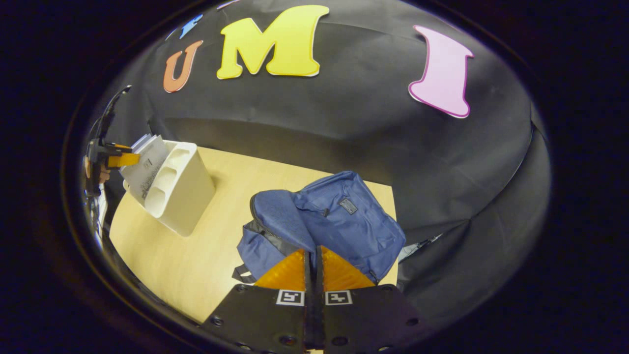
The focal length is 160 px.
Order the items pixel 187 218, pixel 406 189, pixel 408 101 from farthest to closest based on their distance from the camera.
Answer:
pixel 406 189
pixel 187 218
pixel 408 101

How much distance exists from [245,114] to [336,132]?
0.925ft

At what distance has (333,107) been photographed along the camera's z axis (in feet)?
1.08

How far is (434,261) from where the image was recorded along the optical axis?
0.46 meters

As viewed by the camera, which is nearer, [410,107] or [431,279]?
[410,107]

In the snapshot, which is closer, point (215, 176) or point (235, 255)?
point (235, 255)

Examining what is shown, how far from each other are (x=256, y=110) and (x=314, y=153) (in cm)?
22.6

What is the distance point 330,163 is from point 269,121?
0.23 meters

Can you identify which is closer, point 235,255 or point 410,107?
point 410,107

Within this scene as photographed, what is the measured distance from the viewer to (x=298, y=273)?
98 millimetres

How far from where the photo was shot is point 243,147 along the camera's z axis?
1.763 feet

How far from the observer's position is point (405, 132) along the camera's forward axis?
0.31 metres

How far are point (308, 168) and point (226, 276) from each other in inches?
17.25

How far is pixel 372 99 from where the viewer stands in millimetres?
281

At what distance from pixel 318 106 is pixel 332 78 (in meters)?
0.09

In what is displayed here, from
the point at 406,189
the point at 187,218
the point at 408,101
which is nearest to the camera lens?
the point at 408,101

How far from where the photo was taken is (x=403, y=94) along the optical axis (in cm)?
24.2

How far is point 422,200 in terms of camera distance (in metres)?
0.43

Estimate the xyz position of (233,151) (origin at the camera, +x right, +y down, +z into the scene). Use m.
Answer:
(-0.304, -0.182, 0.573)

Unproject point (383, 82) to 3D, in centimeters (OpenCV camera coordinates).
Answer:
(15.4, -26.2, 24.3)

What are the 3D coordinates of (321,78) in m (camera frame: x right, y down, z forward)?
(0.024, -0.290, 0.280)

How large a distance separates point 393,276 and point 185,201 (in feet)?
1.81

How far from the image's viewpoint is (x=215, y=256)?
1.071ft
